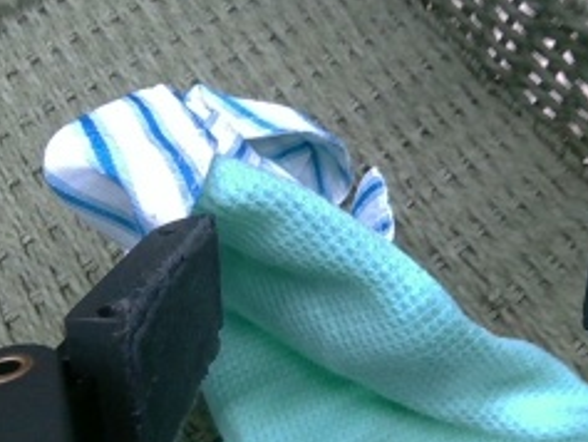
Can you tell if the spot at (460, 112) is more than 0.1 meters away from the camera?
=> Yes.
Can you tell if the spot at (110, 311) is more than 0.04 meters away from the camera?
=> Yes.
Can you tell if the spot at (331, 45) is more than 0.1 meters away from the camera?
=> Yes.
